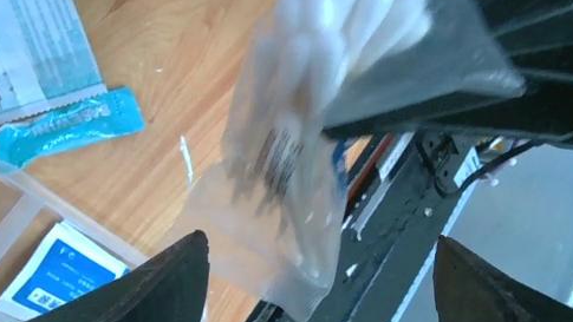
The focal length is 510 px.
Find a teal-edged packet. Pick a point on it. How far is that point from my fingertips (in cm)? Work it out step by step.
Where the fingertips would meet: at (318, 243), depth ~ 14.9 cm
Teal-edged packet: at (103, 118), depth ~ 26.4 cm
Ahead = object depth - fingertip depth = 26.4 - 14.9 = 11.5 cm
Right of the fingertips ~ -11.3 cm
Down from the fingertips ~ -5.1 cm
Total distance = sqrt(ahead**2 + right**2 + down**2) = sqrt(11.5**2 + (-11.3)**2 + (-5.1)**2) = 16.9 cm
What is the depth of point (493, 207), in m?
0.587
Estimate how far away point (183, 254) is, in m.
0.120
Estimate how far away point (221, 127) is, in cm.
32.0
